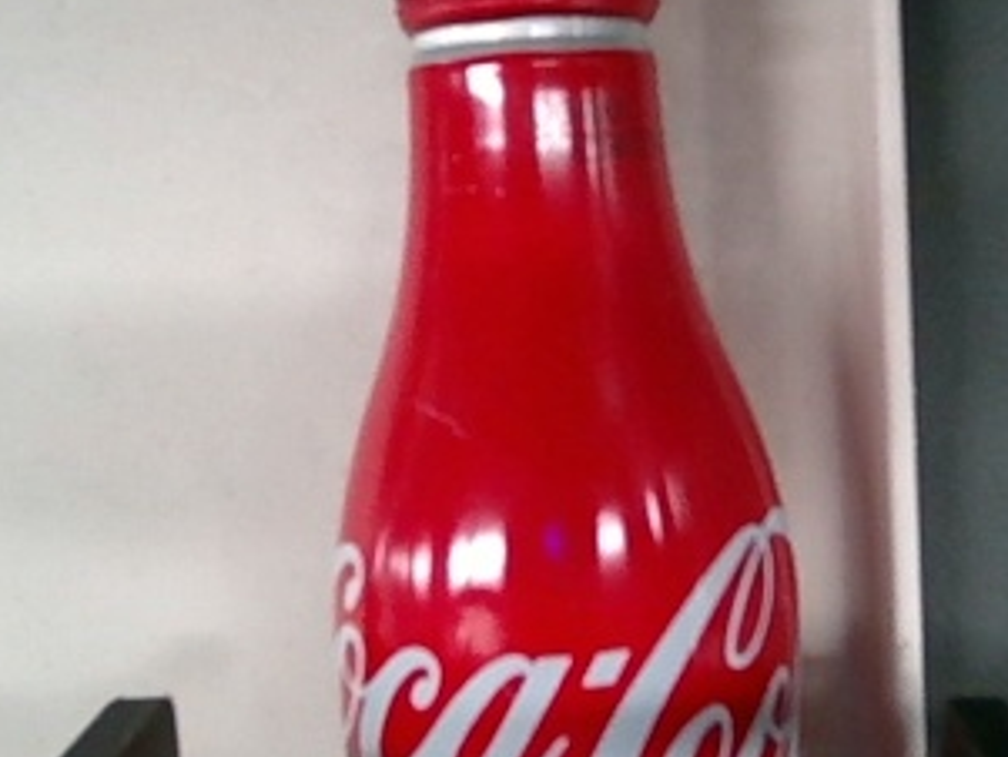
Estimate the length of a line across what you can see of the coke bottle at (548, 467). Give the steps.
True size ≈ 4.6 cm
Edges: (352, 473), (767, 462)
Size in pixels = √((767 − 352)² + (473 − 462)²) = 415 px
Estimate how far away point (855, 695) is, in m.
0.175
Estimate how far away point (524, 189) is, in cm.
13.7
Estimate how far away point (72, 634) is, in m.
0.188
